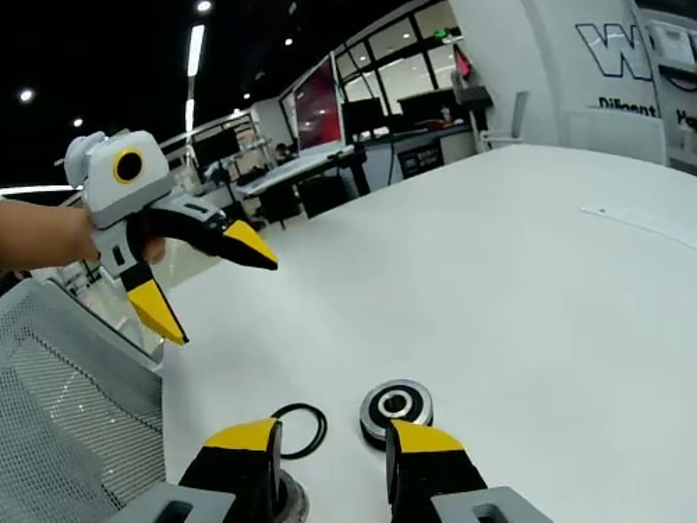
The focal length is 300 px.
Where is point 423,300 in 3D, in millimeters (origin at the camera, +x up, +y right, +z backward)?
(-36, 69, -264)

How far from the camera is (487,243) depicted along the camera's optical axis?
326 mm

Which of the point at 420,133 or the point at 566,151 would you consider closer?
the point at 566,151

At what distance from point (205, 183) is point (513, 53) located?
12.506 ft

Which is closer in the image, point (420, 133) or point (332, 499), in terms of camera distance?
point (332, 499)

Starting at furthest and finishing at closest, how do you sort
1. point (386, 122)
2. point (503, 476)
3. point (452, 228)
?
point (386, 122)
point (452, 228)
point (503, 476)

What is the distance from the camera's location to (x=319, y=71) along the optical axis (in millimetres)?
624

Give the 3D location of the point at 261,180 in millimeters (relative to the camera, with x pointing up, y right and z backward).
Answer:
(207, -219, -707)

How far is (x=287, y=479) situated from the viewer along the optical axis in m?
0.12

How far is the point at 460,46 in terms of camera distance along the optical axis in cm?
184.1

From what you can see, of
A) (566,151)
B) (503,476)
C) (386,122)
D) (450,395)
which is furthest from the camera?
(386,122)

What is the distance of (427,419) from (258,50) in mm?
4244

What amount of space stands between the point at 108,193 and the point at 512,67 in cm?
237.4

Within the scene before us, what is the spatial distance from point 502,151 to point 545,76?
1.34m

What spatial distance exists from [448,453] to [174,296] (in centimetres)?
50.5

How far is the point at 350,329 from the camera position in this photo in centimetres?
25.5

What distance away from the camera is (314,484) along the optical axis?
13.2cm

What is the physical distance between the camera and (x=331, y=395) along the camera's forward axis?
19.3 cm

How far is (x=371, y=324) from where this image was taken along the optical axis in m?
0.26

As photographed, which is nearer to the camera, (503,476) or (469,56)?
(503,476)

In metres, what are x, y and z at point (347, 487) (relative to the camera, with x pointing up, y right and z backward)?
(-0.123, 0.001, -0.127)

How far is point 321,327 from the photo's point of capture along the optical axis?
0.27 metres

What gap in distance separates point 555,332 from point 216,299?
1.328 feet
